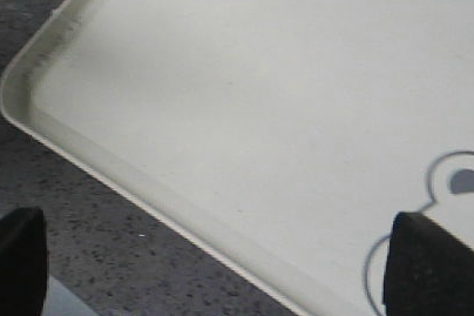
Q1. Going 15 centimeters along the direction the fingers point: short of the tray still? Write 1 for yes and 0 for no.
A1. 1

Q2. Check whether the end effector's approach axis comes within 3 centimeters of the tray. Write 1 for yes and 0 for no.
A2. 0

